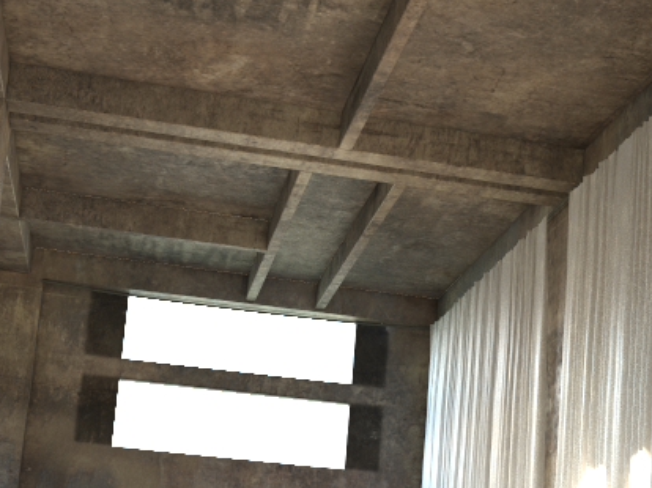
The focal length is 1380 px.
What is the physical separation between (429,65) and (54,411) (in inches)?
503

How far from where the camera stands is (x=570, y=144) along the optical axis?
20.2 m

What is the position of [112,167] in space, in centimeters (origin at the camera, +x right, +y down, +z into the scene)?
(-345, -120, 2301)

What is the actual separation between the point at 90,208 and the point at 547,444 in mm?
9251

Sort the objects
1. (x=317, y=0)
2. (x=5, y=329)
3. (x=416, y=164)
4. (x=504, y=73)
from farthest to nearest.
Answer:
(x=5, y=329)
(x=416, y=164)
(x=504, y=73)
(x=317, y=0)

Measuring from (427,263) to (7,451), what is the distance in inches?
348

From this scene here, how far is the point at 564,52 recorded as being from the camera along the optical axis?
17373mm

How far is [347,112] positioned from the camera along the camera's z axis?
1926 cm

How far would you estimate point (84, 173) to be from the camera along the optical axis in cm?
2344

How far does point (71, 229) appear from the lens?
26.5 m

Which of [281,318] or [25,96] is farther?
[281,318]

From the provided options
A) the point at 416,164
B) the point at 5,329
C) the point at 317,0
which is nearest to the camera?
the point at 317,0

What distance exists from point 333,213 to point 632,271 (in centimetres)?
806

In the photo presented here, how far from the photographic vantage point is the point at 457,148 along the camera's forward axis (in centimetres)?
2001

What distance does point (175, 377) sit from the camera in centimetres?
2802

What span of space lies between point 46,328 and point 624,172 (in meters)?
14.0

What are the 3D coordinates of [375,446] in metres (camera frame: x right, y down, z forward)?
(1.01, 4.17, 28.25)

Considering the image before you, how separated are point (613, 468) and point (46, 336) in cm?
1439

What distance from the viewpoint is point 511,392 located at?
21770 millimetres

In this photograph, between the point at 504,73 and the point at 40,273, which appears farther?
the point at 40,273

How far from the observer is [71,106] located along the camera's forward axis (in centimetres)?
1927

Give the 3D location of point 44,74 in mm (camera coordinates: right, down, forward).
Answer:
(-3775, -2246, 19335)

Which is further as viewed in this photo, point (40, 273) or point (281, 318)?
point (281, 318)
